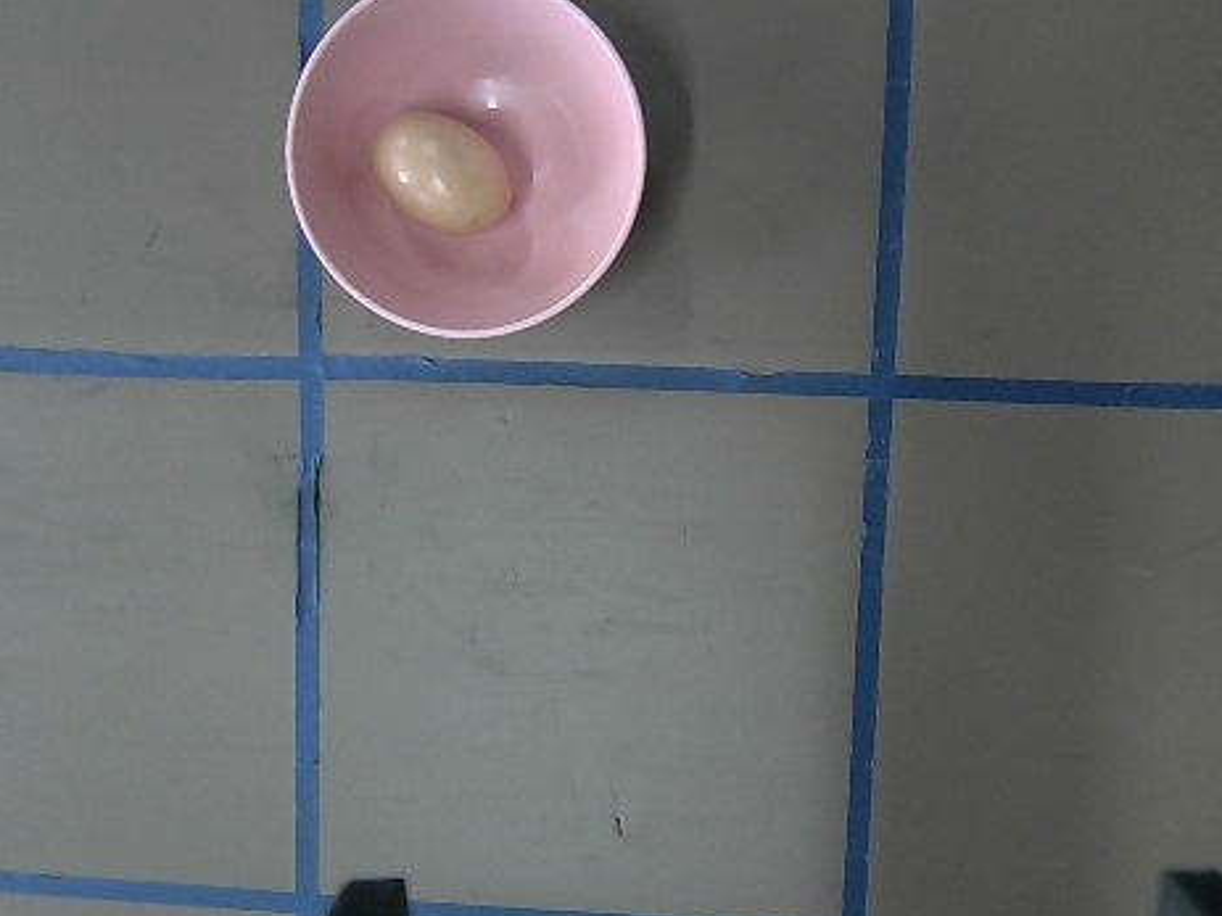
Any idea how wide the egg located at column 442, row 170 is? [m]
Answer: 0.056 m.
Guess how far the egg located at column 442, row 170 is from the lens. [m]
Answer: 0.487 m.
